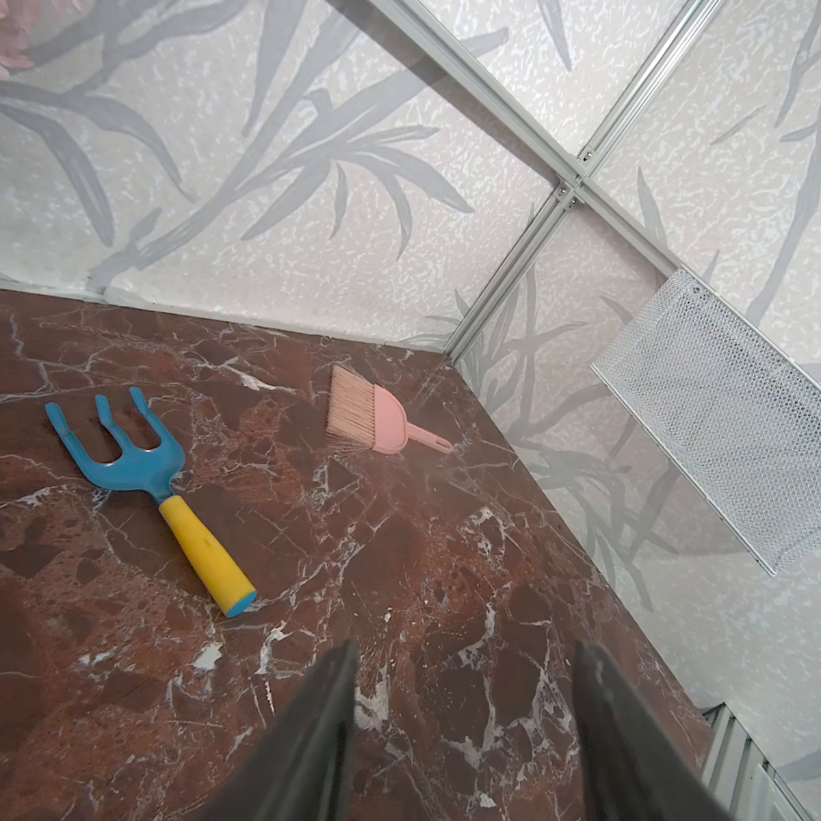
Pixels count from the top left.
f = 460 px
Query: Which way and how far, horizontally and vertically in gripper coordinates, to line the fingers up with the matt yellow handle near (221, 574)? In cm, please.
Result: left: 18.4 and down: 17.6
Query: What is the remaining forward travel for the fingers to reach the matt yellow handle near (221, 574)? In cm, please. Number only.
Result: 19.7
